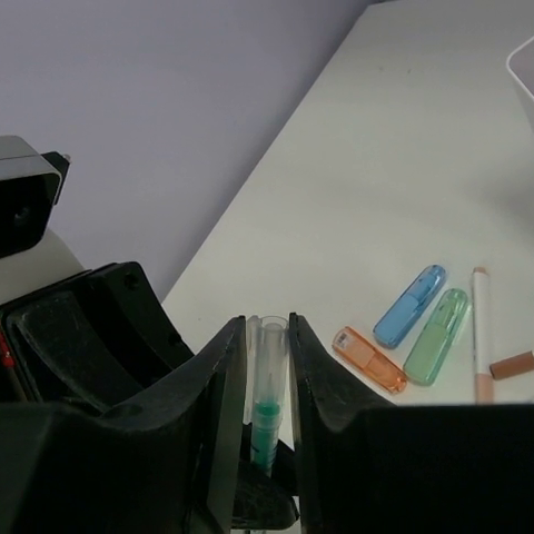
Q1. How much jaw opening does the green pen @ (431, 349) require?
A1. It's about 1.0 inches across.

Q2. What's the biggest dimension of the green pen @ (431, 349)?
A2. Probably 3.4 inches.

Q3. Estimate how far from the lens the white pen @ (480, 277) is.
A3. 14.4 inches.

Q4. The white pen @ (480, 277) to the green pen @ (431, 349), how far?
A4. 2.9 inches or so.

